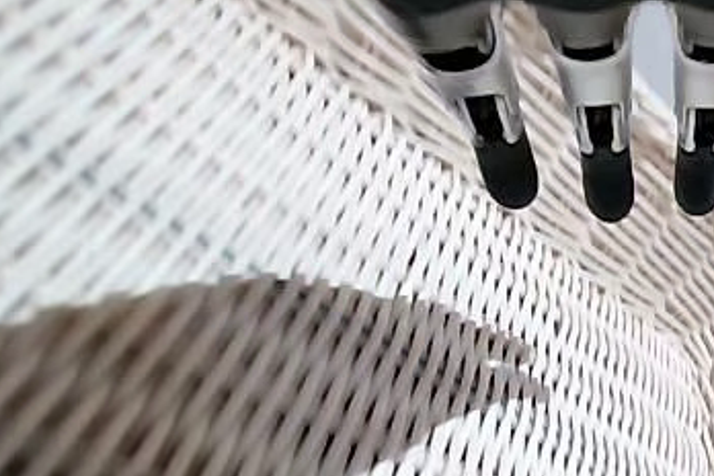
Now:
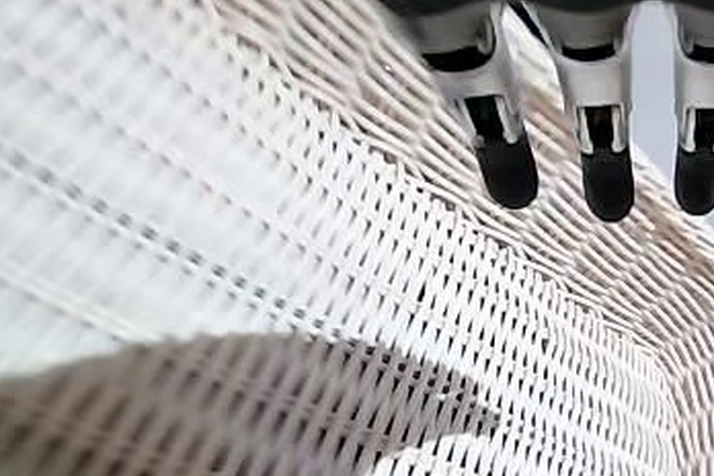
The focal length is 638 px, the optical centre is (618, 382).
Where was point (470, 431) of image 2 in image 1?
[471, 422]
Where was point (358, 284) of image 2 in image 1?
[332, 243]
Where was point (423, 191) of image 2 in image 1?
[414, 147]
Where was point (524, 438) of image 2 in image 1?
[535, 432]
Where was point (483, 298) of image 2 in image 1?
[485, 271]
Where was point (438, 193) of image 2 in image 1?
[431, 151]
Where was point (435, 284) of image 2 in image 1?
[428, 250]
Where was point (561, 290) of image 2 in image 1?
[573, 267]
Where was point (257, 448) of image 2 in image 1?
[192, 432]
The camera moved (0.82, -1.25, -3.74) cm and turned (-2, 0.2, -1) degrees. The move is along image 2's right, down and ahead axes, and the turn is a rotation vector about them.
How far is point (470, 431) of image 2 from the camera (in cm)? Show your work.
Same point in image 1: (471, 422)
Lens distortion: small
Without the rotation = (471, 422) rotated by (2, -0.2, 1) degrees = (468, 397)
Parallax in y = 397 - 431 = -34 px
Pixels from centre = 397 - 382 = 15 px
Depth = (focal length × move down - pixels from centre × move ahead) / parallax = (638 × (-1.25) - 15 × (-3.74)) / (-34) = (-797.5 - (-56.1)) / (-34) = -741.4 / (-34) = 21.8 cm
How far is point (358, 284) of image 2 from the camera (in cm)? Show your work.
Same point in image 1: (332, 243)
Lens distortion: small
Without the rotation = (332, 243) rotated by (2, -0.2, 1) degrees = (330, 214)
Parallax in y = 214 - 284 = -70 px
Pixels from centre = 214 - 382 = -168 px
Depth = (focal length × move down - pixels from centre × move ahead) / parallax = (638 × (-1.25) - (-168) × (-3.74)) / (-70) = (-797.5 - 628.32) / (-70) = -1425.82 / (-70) = 20.4 cm
